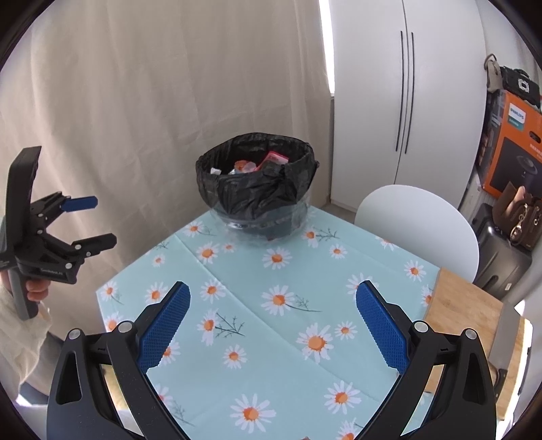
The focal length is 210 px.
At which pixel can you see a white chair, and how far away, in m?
[420, 227], 0.443 m

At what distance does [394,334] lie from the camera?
6.5 centimetres

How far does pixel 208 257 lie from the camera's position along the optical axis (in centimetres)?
44.9

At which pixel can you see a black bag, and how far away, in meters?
(259, 190), 0.325 meters

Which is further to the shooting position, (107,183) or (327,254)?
(107,183)

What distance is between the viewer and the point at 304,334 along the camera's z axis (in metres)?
0.302

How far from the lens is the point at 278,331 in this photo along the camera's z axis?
311mm

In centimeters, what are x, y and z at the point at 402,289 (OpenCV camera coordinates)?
(25.4, 12.4, 33.1)

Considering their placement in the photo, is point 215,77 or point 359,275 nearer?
point 359,275

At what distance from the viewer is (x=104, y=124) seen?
1.323 feet

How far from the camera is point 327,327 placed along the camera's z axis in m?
0.305

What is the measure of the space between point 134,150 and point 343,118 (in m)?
1.251

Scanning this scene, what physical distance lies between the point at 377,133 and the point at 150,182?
50.20 inches

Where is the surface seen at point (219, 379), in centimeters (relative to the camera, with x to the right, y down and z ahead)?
(-7.9, 24.0, 25.1)

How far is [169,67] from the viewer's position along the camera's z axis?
18.32 inches

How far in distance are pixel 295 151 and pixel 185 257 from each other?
0.355 metres

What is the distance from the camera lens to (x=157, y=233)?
0.694 metres

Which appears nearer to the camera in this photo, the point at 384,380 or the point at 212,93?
the point at 384,380

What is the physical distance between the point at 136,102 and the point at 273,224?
0.552m
